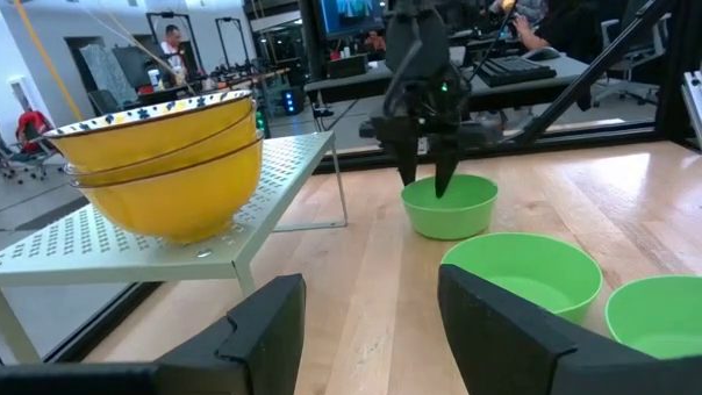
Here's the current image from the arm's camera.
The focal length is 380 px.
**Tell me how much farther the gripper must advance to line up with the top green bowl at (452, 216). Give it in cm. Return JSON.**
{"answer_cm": 31.0}

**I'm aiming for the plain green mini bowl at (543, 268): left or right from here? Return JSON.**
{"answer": "right"}

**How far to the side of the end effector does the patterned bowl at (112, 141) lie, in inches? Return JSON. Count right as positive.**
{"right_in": -4.7}

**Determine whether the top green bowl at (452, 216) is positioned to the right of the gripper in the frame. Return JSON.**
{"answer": true}

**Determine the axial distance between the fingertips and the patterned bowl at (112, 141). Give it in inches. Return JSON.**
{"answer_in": 3.4}

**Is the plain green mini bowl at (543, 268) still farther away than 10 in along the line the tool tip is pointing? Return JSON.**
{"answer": false}

